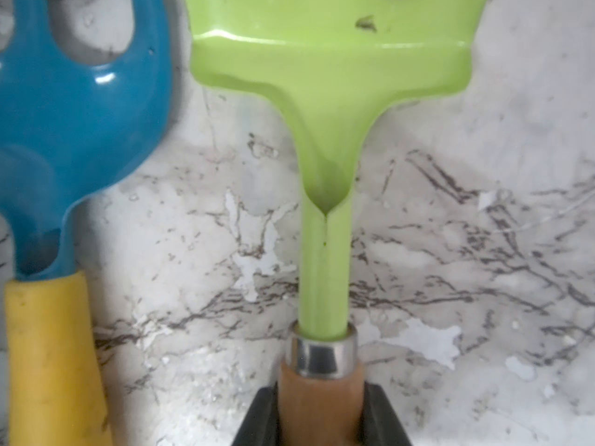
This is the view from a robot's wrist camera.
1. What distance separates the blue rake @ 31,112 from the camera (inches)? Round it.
3
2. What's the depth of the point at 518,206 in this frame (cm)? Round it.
9
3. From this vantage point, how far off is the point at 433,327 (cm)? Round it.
9
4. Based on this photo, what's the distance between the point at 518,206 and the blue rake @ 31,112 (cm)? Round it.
14
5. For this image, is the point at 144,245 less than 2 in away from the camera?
No.
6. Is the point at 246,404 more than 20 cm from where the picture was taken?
No.
